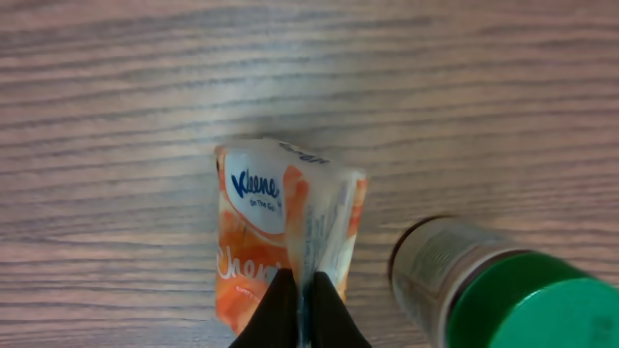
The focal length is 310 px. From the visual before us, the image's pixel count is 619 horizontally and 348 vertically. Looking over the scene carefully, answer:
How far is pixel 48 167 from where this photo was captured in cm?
15.7

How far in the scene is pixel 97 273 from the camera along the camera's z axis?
0.166 metres

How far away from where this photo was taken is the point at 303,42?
6.47 inches

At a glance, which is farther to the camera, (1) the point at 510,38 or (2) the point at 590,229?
(2) the point at 590,229

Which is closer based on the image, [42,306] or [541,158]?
[42,306]

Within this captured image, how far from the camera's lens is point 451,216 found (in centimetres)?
18.7

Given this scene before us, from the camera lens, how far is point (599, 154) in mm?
194

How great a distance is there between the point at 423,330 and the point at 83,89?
0.663ft

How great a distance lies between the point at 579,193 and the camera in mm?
196

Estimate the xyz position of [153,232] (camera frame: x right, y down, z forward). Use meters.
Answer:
(-0.082, 0.032, 0.167)

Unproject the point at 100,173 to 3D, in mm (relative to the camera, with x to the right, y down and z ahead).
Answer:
(-107, 1, 161)

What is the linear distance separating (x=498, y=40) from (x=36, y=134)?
25.2 cm

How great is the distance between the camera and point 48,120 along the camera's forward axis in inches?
6.09

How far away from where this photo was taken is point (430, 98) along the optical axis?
0.579 ft

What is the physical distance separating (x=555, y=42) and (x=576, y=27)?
15 mm
